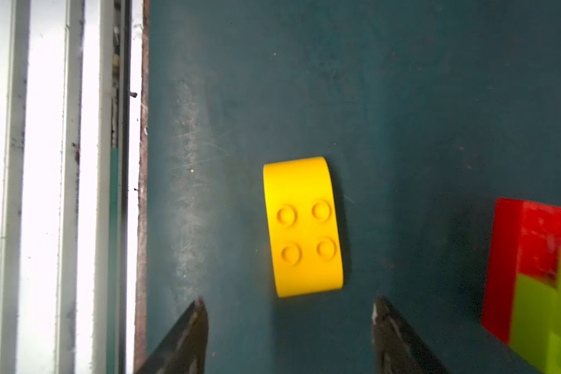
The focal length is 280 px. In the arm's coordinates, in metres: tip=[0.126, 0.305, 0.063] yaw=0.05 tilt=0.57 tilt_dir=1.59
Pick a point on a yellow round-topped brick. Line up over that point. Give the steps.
Yellow round-topped brick: at (303, 226)
Spot straight below the gripper: (280, 282)
Gap right in the image ≈ 0.010 m
Gap up in the image ≈ 0.026 m
Image right, in the arm's axes = (cos(yaw), sin(yaw)) = (cos(0.05), sin(0.05)) = (0.999, 0.050)
Image up, in the arm's axes = (-sin(yaw), cos(yaw)) = (-0.050, 0.999)
Move = gap right × image right + gap up × image up = 0.010 × (0.999, 0.050) + 0.026 × (-0.050, 0.999) = (0.009, 0.026) m
Goal = tip + move = (0.126, 0.305) + (0.009, 0.026) = (0.135, 0.331) m
Length of the move = √(0.009² + 0.026²) = 0.028 m
Already lined up (within 0.02 m)? 0.028 ≥ 0.02, so no
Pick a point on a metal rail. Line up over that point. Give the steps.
Metal rail: at (50, 172)
Spot straight below the gripper: (280, 282)
Gap right in the image ≈ -0.127 m
Gap up in the image ≈ 0.048 m
Image right, in the arm's axes = (cos(yaw), sin(yaw)) = (cos(0.05), sin(0.05)) = (0.999, 0.050)
Image up, in the arm's axes = (-sin(yaw), cos(yaw)) = (-0.050, 0.999)
Move = gap right × image right + gap up × image up = -0.127 × (0.999, 0.050) + 0.048 × (-0.050, 0.999) = (-0.129, 0.042) m
Goal = tip + move = (0.126, 0.305) + (-0.129, 0.042) = (-0.003, 0.347) m
Length of the move = √((-0.129)² + 0.042²) = 0.136 m
Already lined up (within 0.02 m)? 0.136 ≥ 0.02, so no
